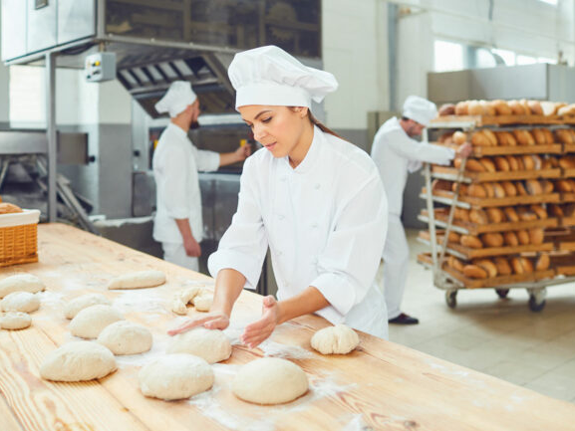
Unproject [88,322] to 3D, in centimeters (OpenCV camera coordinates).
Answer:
(-47, 25, 135)

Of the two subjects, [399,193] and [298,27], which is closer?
[298,27]

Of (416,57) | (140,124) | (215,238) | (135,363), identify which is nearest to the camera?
(135,363)

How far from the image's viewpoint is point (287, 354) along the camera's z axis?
48.0 inches

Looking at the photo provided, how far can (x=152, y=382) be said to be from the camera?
101cm

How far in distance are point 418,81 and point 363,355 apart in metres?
7.15

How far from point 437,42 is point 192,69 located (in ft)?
20.6

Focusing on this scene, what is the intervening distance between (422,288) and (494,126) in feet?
5.14

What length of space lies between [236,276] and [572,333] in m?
3.12

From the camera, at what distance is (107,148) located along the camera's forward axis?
273 inches

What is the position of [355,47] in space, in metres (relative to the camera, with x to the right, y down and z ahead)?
(0.92, -2.27, 7.60)

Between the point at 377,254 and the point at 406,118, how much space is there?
2.98 m

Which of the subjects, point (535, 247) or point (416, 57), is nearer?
point (535, 247)

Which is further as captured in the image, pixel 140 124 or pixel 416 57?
pixel 416 57

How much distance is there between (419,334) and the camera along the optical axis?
3.85 metres

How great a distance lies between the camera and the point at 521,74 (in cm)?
732

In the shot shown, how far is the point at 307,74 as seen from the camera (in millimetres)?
1463

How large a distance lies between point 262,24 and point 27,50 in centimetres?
153

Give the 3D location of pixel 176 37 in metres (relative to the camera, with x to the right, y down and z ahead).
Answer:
(-0.57, -0.91, 2.90)

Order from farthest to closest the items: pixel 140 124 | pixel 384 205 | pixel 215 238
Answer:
pixel 140 124
pixel 215 238
pixel 384 205

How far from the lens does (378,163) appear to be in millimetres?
4261

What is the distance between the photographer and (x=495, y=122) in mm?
3996

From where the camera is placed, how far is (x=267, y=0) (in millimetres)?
3151
